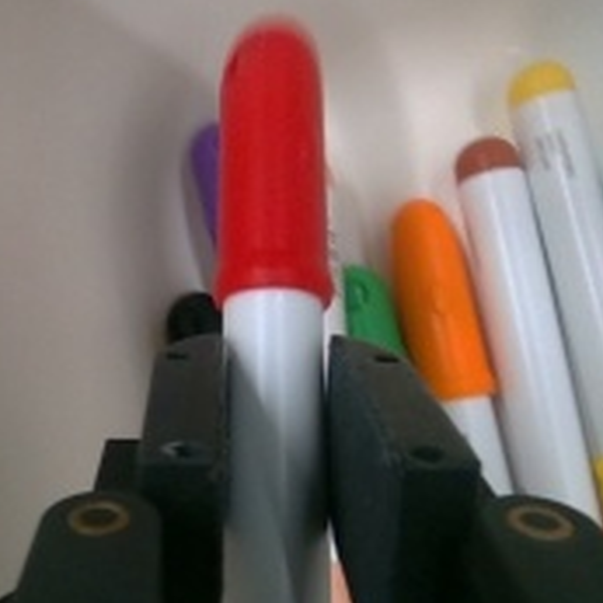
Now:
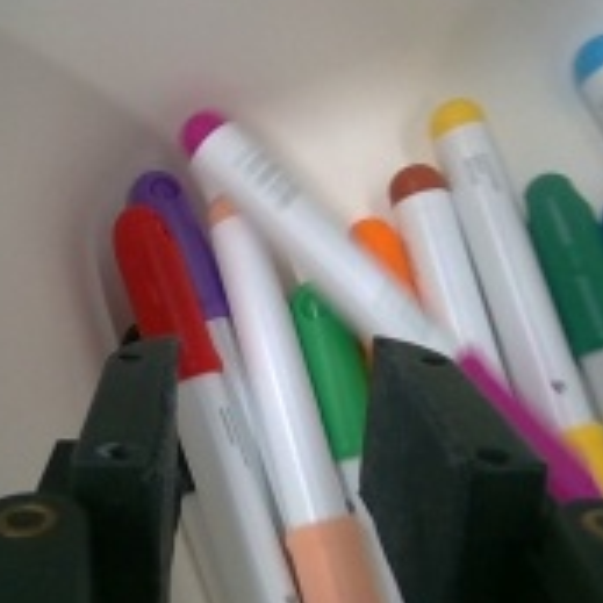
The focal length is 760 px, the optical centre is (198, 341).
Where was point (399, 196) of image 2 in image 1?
[465, 174]
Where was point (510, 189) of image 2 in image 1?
[597, 172]
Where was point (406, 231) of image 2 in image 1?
[471, 216]
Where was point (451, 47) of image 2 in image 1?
[539, 1]
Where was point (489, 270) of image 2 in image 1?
[566, 263]
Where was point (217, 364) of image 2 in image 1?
hidden
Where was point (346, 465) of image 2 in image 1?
hidden
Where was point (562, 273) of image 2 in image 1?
out of view
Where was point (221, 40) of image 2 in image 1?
out of view
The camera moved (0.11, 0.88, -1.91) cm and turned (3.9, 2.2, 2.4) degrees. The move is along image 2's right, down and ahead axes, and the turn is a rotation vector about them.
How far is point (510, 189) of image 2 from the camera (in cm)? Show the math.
Same point in image 1: (597, 172)
Lens distortion: small
With the camera's turn undone = (597, 172) rotated by (-3.9, -2.2, -2.4) degrees = (549, 213)
Parallax in x = 549 - 510 = 39 px
Pixels from centre = 549 - 198 = 351 px
Depth = (focal length * move right - pixels from centre * move ahead) / parallax = (760 * 0.11 - 351 * (-1.91)) / 39 = (83.6 - (-670.41)) / 39 = 754.01 / 39 = 19.3 cm
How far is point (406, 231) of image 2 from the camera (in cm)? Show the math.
Same point in image 1: (471, 216)
Lens distortion: small
With the camera's turn undone = (471, 216) rotated by (-3.9, -2.2, -2.4) degrees = (432, 259)
Parallax in y = 259 - 231 = 28 px
Pixels from centre = 259 - 341 = -82 px
Depth = (focal length * move down - pixels from centre * move ahead) / parallax = (760 * 0.88 - (-82) * (-1.91)) / 28 = (668.8 - 156.62) / 28 = 512.18 / 28 = 18.3 cm
